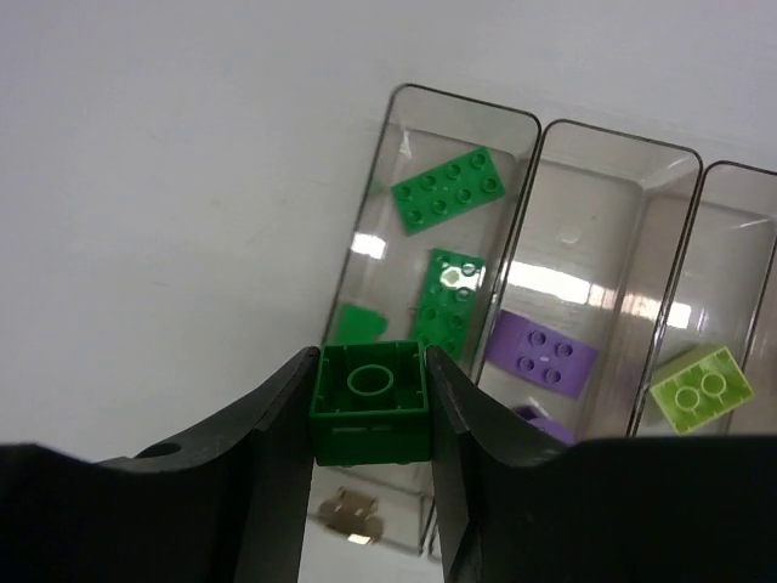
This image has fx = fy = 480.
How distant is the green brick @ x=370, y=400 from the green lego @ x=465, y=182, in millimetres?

188 millimetres

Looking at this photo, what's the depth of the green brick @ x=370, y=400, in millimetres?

128 millimetres

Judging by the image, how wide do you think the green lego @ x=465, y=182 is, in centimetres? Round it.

3 centimetres

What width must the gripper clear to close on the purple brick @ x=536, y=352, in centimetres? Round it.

3 centimetres

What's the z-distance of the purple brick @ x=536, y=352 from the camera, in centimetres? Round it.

27 centimetres

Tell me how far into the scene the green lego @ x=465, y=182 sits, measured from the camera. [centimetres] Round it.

28 centimetres

